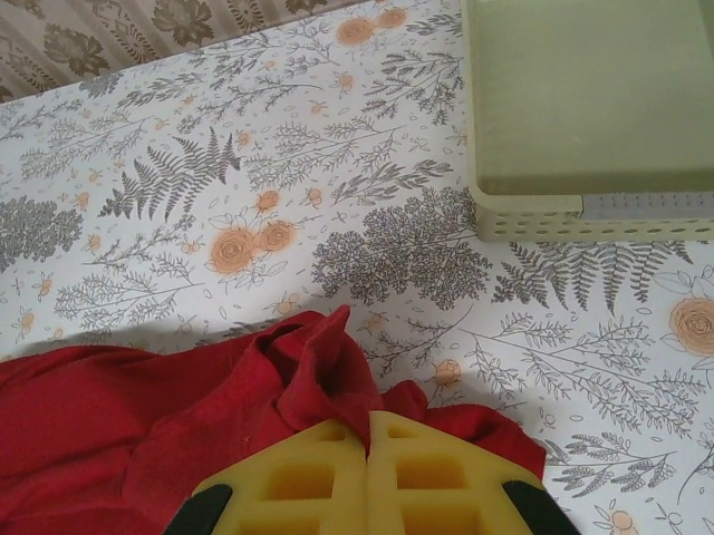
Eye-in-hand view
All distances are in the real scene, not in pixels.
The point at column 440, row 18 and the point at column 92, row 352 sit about 44.6cm from each other.
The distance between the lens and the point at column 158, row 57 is 53.1cm.
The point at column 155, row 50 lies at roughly 52.3cm from the camera.
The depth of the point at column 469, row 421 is 27.4cm.
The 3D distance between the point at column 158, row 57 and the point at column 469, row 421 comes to 54.2cm.
